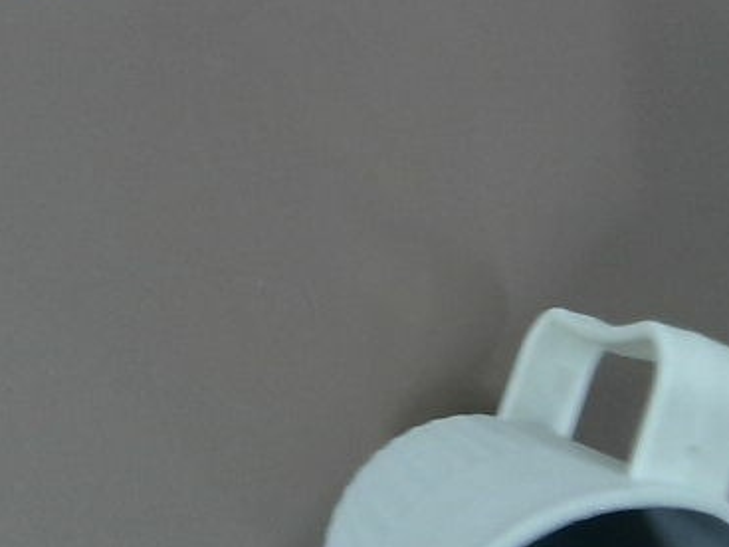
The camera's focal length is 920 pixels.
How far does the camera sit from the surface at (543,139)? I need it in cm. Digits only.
25.0
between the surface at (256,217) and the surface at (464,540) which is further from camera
surface at (256,217)
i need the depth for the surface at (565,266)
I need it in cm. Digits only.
25.3
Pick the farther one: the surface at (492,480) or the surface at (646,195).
surface at (646,195)
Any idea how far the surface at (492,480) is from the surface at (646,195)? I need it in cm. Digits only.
10.4
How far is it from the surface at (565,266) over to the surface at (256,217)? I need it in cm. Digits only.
8.5
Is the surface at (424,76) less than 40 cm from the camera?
Yes.
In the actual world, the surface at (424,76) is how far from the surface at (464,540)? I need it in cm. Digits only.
13.0
